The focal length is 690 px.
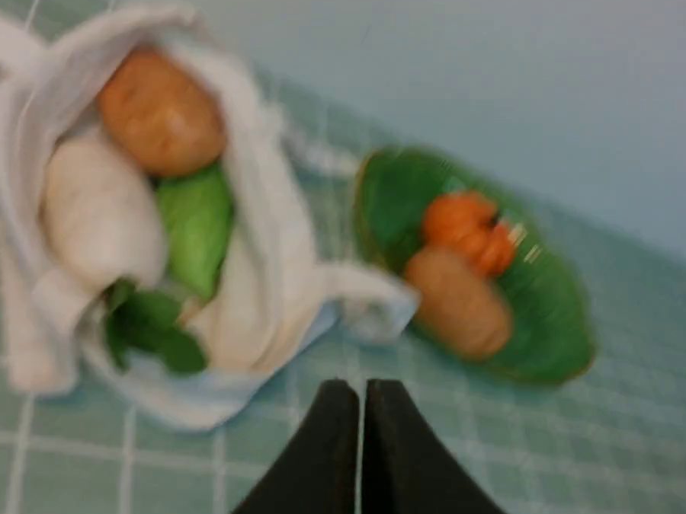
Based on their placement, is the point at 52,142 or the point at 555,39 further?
the point at 555,39

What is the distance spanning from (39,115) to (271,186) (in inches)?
4.83

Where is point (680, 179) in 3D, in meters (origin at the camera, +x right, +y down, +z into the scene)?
(0.375, -0.087, 0.766)

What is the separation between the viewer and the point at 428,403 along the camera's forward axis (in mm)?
477

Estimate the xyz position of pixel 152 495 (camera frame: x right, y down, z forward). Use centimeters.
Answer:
(-9.0, 11.3, 32.9)

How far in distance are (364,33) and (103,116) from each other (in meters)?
0.286

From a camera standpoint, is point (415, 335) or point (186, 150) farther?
point (415, 335)

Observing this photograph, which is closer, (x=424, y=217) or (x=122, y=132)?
(x=122, y=132)

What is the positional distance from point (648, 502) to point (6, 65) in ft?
1.840

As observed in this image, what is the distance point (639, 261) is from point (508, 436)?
0.439 meters

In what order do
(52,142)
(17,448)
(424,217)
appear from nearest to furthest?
(17,448) → (52,142) → (424,217)

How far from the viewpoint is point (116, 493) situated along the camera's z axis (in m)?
0.319

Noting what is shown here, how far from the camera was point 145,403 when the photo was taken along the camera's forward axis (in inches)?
12.80

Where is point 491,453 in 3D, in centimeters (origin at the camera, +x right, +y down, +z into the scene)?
(10.5, 14.0, 48.8)

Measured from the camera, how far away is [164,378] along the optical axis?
1.036 feet

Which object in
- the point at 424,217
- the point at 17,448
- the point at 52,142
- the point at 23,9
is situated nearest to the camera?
the point at 17,448

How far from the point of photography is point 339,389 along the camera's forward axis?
4.28 inches

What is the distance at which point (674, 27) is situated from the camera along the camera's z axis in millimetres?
599

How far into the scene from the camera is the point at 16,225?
0.997 feet

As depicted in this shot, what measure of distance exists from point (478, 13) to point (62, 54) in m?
0.363

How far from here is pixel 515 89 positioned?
642mm

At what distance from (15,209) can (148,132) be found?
0.080m

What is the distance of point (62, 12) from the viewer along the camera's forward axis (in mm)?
468
